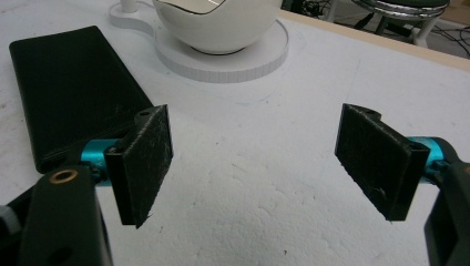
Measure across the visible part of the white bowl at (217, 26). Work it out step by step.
True size ≈ 10.3 cm
Opposite edges: (166, 27), (268, 27)
Apparent size = 268 - 166 = 102 px
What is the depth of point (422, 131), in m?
0.225
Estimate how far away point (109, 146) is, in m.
0.084
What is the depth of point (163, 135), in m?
0.114
